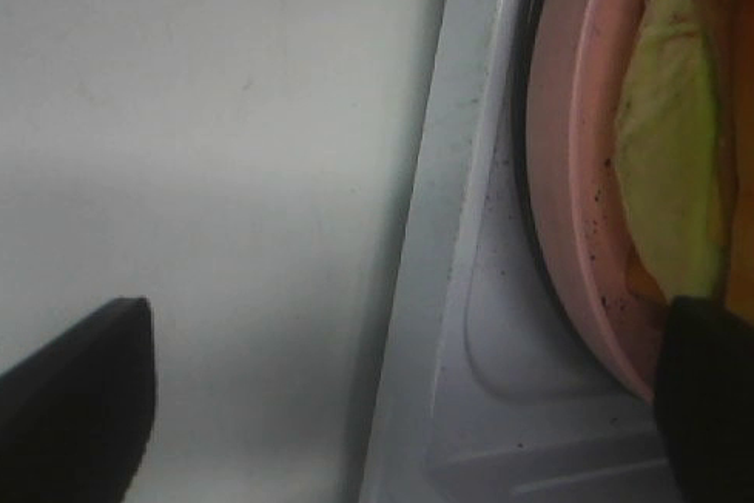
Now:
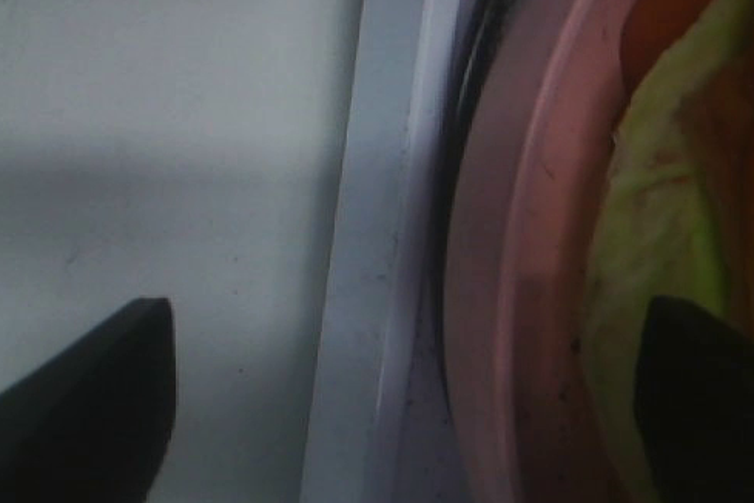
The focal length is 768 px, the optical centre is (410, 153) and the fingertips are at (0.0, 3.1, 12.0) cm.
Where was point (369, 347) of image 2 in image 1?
[461, 151]
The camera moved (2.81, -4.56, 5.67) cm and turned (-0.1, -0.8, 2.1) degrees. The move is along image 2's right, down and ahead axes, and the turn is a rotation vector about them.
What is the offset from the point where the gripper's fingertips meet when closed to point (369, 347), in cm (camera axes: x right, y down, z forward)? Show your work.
Match in image 1: (461, 151)
Lens distortion: small
Without the rotation = (461, 151) rotated by (0.1, 0.8, -2.1) degrees = (472, 148)
Disparity in y = 148 − 347 = -199 px
Pixels from centre = 148 − 153 = -5 px
Depth = (focal length × move down − pixels from centre × move ahead) ÷ disparity = (768 × (-4.56) − (-5) × 5.67) ÷ (-199) = (-3502.08 − (-28.35)) ÷ (-199) = -3473.73 ÷ (-199) = 17.5 cm
Right of the camera = (x − centre x) × depth ÷ focal length = (369 − 410) × 17.5 ÷ 768 = -0.9 cm
Down from the camera = (y − centre y) × depth ÷ focal length = (347 − 153) × 17.5 ÷ 768 = 4.4 cm
Offset = (right, down, depth) − fingertips = (-0.9, 4.4, 17.5) − (0.0, 3.1, 12.0) = (-0.9, 1.3, 5.5) cm
Between the fingers? no
